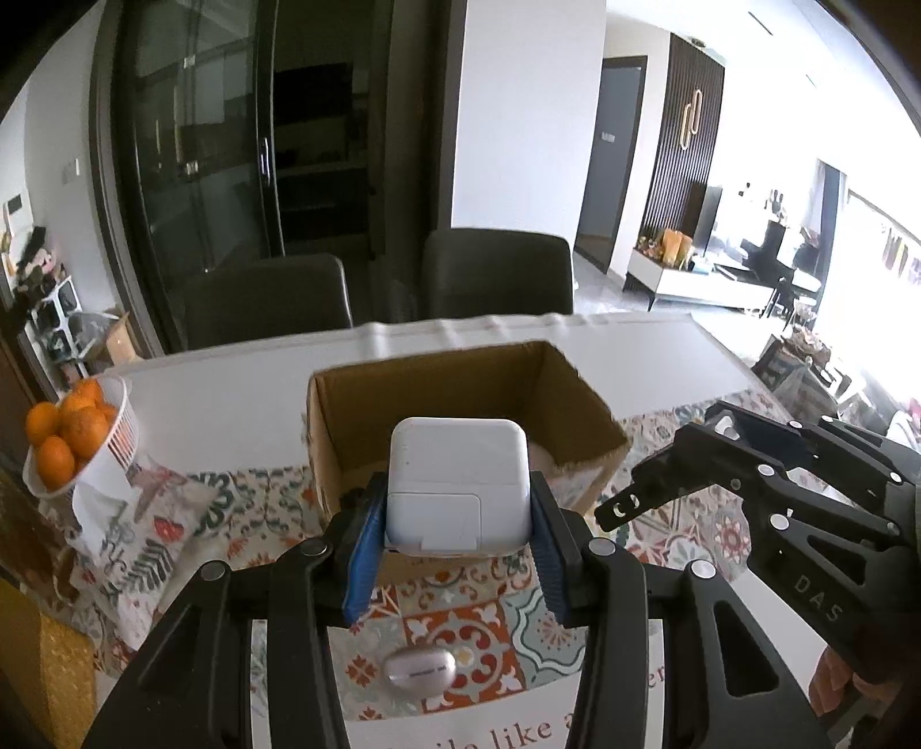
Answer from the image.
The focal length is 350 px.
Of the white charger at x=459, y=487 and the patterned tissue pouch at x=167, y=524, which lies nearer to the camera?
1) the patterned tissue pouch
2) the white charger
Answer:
2
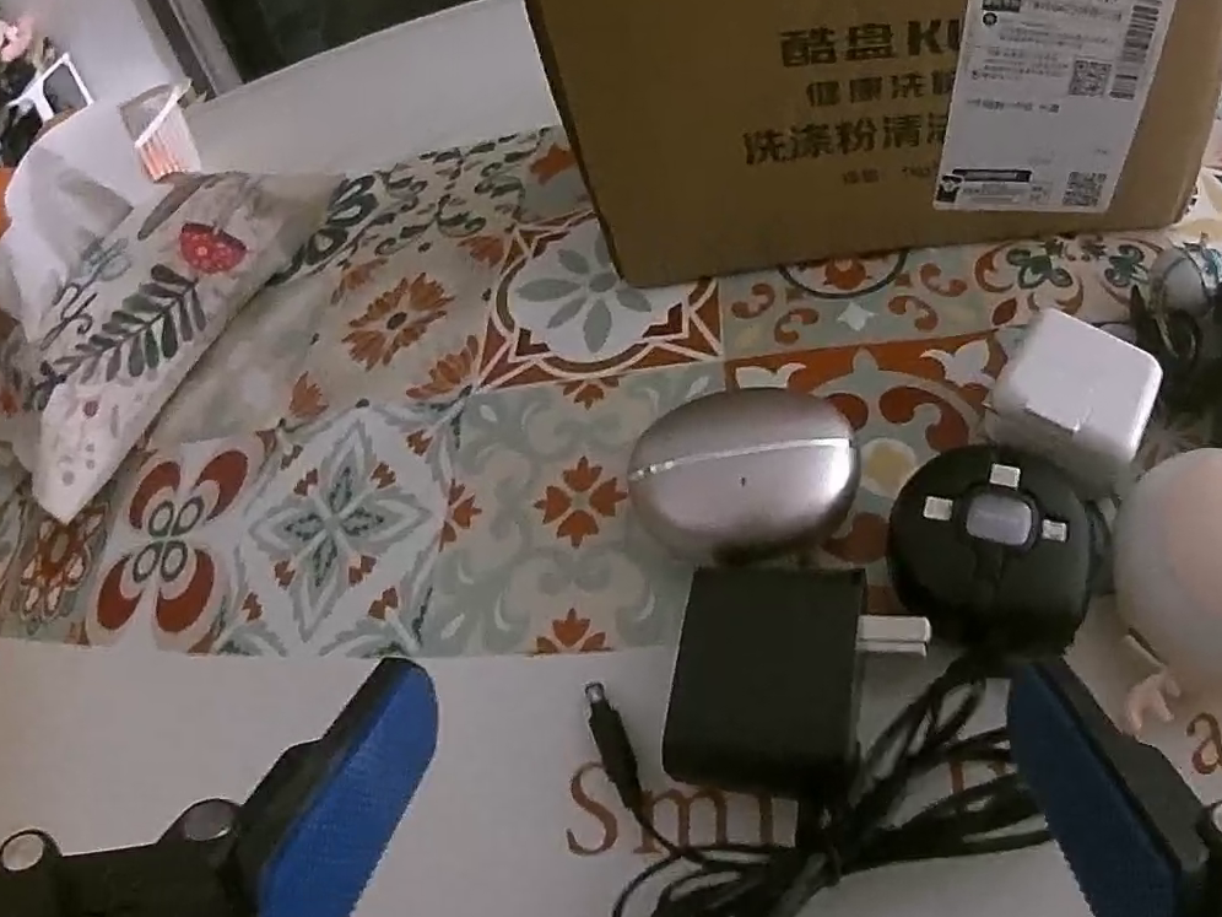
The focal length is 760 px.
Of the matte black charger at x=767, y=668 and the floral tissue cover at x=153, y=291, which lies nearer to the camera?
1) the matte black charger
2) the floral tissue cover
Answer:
1
